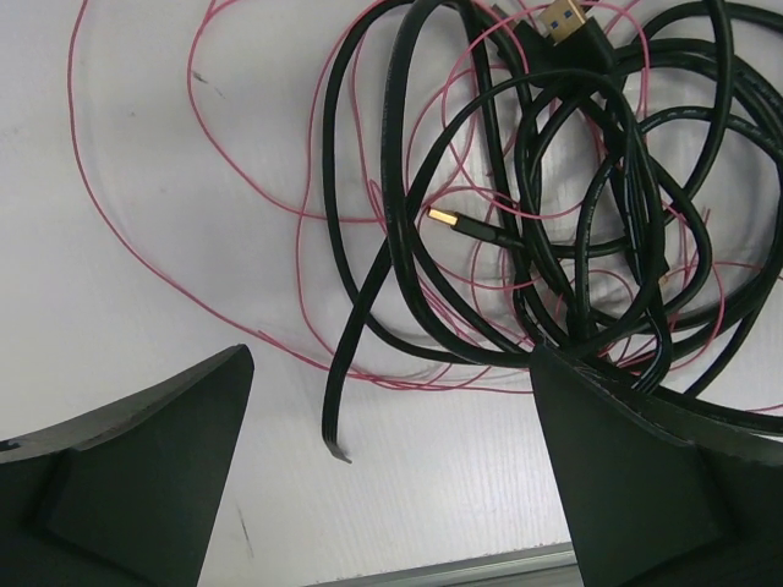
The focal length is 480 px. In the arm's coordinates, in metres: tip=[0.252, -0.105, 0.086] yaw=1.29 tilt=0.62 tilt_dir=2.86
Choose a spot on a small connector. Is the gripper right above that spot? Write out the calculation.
Small connector: at (564, 25)
Going straight down, the gripper lands at: (390, 293)
Offset right in the picture ~ 0.061 m
Offset up in the picture ~ 0.106 m
Picture right, in the arm's axes = (cos(yaw), sin(yaw)) = (cos(1.29), sin(1.29)) = (0.277, 0.961)
Picture up, in the arm's axes = (-sin(yaw), cos(yaw)) = (-0.961, 0.277)
Move = offset right * picture right + offset up * picture up = 0.061 * (0.277, 0.961) + 0.106 * (-0.961, 0.277) = (-0.085, 0.088) m
Goal = tip + move = (0.252, -0.105) + (-0.085, 0.088) = (0.167, -0.017) m
Distance to move = sqrt((-0.085)**2 + 0.088**2) = 0.122 m
Lined up (within 0.02 m)? 0.122 >= 0.02, so no
